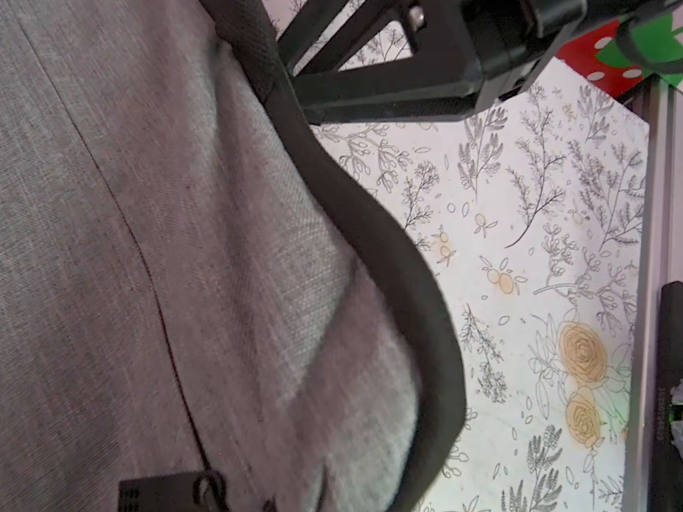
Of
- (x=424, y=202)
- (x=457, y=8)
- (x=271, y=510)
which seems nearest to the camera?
(x=271, y=510)

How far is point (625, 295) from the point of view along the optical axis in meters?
0.370

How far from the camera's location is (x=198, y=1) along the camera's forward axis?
18.2cm

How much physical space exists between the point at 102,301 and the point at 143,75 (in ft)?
0.247

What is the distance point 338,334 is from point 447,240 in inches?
8.95

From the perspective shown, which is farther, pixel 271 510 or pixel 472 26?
pixel 472 26

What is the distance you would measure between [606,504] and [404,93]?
0.266 metres

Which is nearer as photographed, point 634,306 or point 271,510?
point 271,510

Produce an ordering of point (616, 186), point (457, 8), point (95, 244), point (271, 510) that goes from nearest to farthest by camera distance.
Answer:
1. point (271, 510)
2. point (457, 8)
3. point (95, 244)
4. point (616, 186)

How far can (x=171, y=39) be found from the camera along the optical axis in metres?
0.177

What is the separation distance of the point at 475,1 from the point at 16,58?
16.1 centimetres

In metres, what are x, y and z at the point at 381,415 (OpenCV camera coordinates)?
(0.007, 0.027, 0.095)

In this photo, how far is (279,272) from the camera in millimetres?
111

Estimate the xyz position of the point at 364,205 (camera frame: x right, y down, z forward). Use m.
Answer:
(0.005, -0.011, 0.119)

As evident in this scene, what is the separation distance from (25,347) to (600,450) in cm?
30.7

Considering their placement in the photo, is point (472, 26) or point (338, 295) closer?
point (338, 295)

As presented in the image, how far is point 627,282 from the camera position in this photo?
14.71 inches

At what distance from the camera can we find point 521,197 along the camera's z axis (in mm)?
362

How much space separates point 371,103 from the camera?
0.547ft

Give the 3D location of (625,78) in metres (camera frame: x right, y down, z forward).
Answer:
(0.265, -0.157, 0.486)

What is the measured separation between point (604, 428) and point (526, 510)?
0.254 ft

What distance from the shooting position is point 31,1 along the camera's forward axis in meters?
0.186

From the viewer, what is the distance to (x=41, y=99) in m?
0.174
